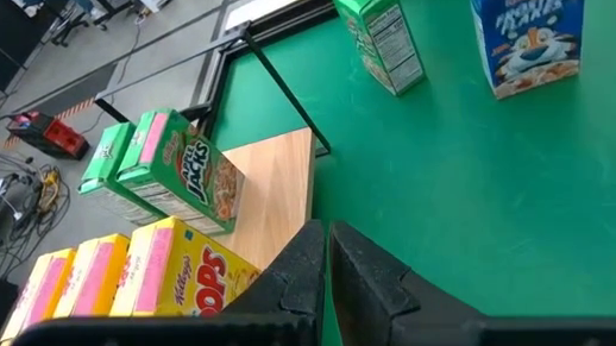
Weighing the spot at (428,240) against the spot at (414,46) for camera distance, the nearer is the spot at (428,240).
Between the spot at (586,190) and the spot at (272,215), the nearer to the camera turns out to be the spot at (586,190).
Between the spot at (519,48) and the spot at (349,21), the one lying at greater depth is the spot at (349,21).
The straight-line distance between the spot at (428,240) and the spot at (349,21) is 0.24 metres.
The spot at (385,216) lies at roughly 0.37 metres from the camera.
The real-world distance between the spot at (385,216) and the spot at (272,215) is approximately 0.11 metres.
